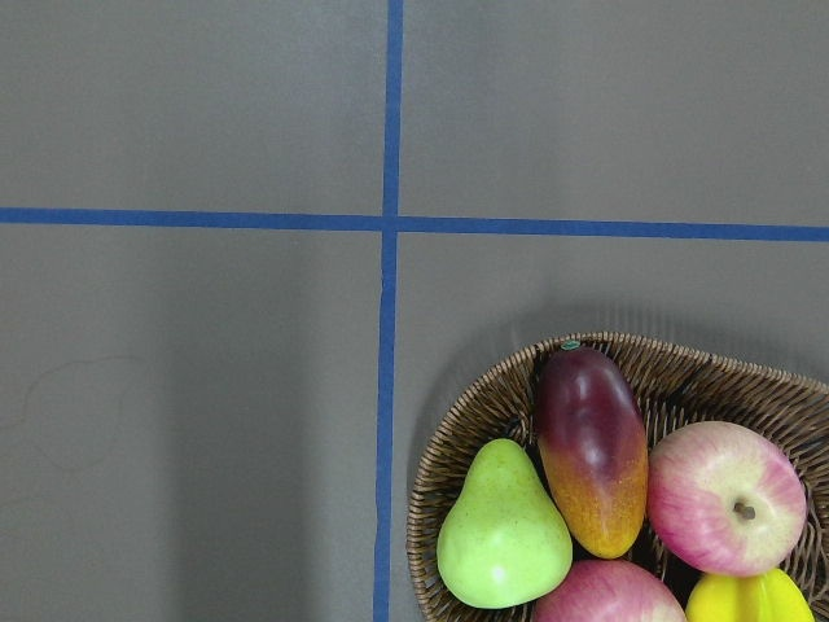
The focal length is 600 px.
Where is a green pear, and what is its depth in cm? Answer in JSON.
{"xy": [503, 538], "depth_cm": 31.8}
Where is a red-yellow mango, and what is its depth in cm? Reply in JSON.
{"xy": [592, 447], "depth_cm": 31.5}
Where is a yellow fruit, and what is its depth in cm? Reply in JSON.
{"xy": [751, 599], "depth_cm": 31.6}
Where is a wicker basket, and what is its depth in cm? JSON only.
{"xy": [473, 421], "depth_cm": 36.4}
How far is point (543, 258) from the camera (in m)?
0.395
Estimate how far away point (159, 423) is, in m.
0.383
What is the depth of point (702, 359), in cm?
35.1
